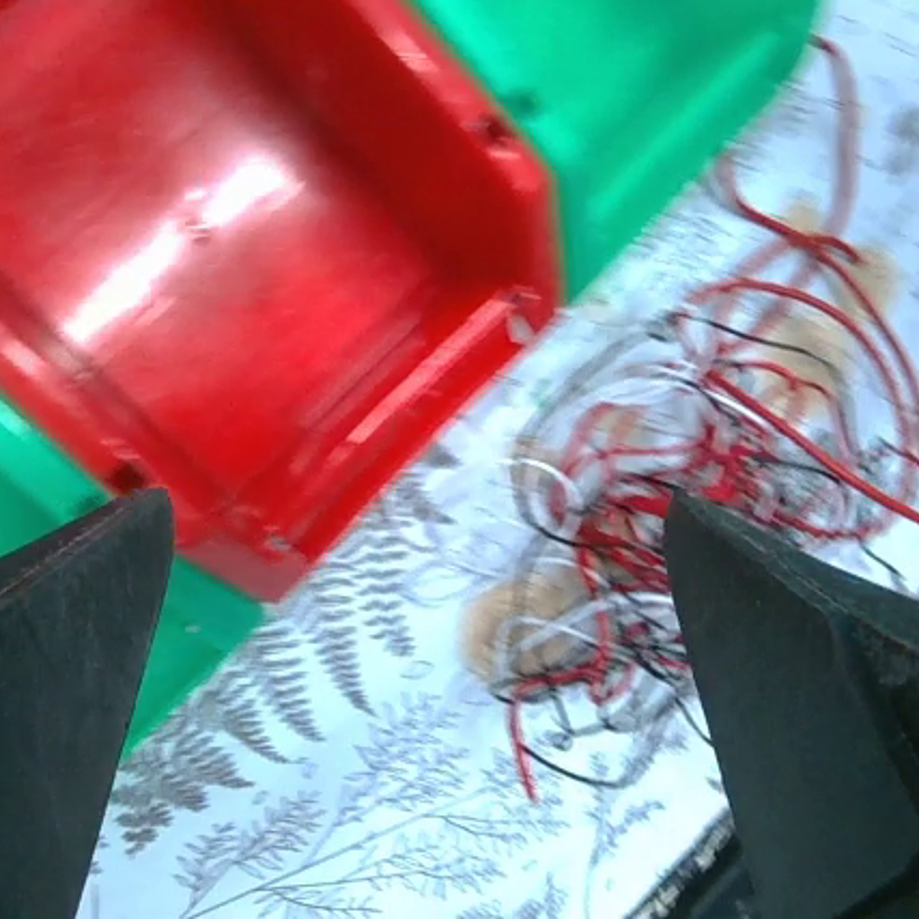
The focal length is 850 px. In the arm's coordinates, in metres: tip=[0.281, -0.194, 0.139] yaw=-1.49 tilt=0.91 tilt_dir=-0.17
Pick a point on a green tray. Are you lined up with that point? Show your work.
Green tray: at (631, 20)
Where the gripper would land if lowered vertically: (334, 476)
Offset right in the image ≈ 0.108 m
Offset up in the image ≈ 0.150 m
Image right, in the arm's axes = (cos(yaw), sin(yaw)) = (cos(-1.49), sin(-1.49)) = (0.081, -0.997)
Image up, in the arm's axes = (-sin(yaw), cos(yaw)) = (0.997, 0.081)
Move = offset right * image right + offset up * image up = 0.108 * (0.081, -0.997) + 0.150 * (0.997, 0.081) = (0.158, -0.096) m
Goal = tip + move = (0.281, -0.194) + (0.158, -0.096) = (0.439, -0.290) m
Length of the move = sqrt(0.158^2 + (-0.096)^2) = 0.185 m
Lined up (within 0.02 m)? 0.185 >= 0.02, so no
